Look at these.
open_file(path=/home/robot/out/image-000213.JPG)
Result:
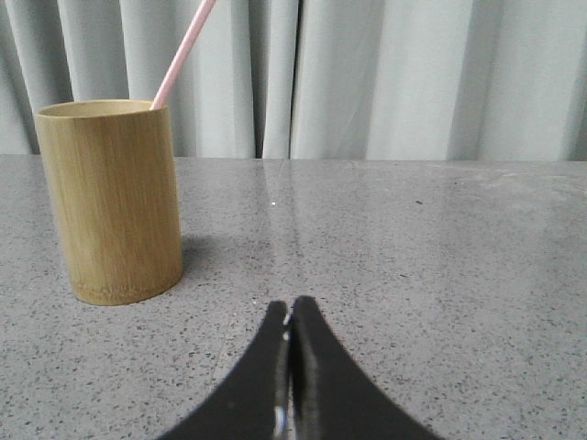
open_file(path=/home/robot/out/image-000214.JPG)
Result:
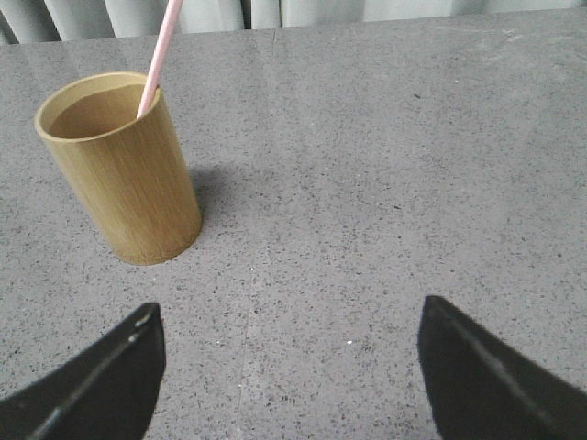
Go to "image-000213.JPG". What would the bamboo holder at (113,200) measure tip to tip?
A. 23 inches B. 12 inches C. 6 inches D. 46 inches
C
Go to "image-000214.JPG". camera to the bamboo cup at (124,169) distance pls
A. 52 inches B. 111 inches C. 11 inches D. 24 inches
C
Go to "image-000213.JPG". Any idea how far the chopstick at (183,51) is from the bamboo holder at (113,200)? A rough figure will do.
4 inches
